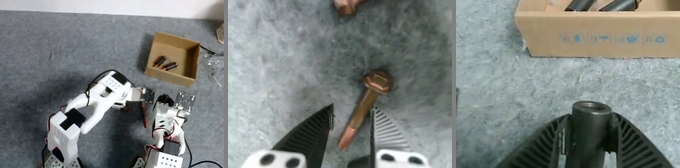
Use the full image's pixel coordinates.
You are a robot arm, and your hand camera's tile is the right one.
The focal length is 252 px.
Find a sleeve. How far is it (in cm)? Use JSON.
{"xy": [586, 148], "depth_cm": 11.7}
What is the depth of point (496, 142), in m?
0.185
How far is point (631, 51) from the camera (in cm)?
21.1
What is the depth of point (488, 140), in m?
0.186
